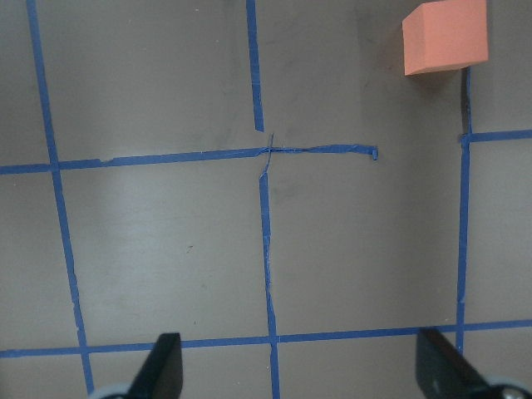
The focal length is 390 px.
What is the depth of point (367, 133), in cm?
44.6
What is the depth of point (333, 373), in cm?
50.0
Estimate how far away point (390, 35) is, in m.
0.427
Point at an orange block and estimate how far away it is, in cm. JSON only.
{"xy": [444, 32], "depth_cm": 37.0}
